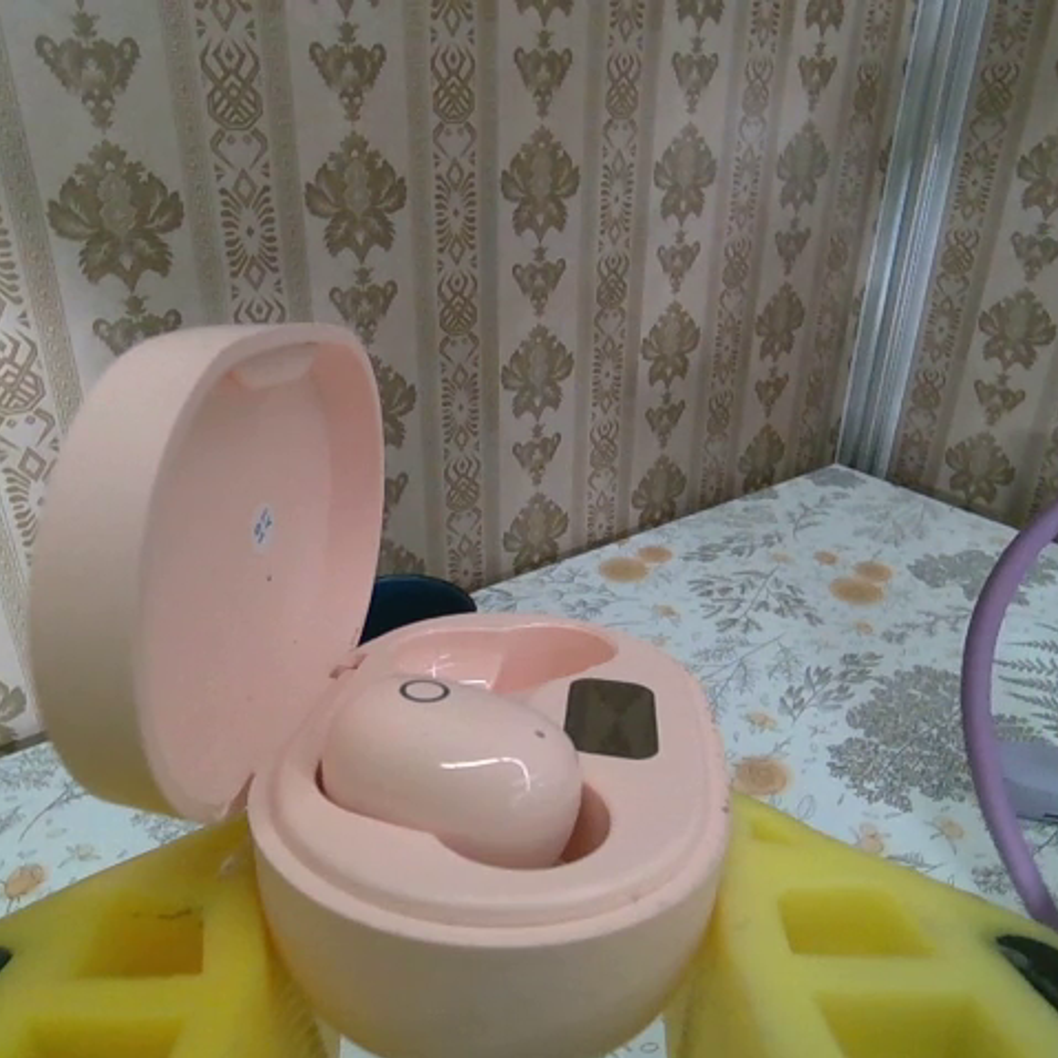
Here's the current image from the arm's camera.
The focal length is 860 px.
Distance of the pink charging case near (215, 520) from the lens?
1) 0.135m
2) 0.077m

2

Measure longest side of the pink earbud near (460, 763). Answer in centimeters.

2.0cm

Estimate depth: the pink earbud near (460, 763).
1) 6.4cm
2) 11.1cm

1

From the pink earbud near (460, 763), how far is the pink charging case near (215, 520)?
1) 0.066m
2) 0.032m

2

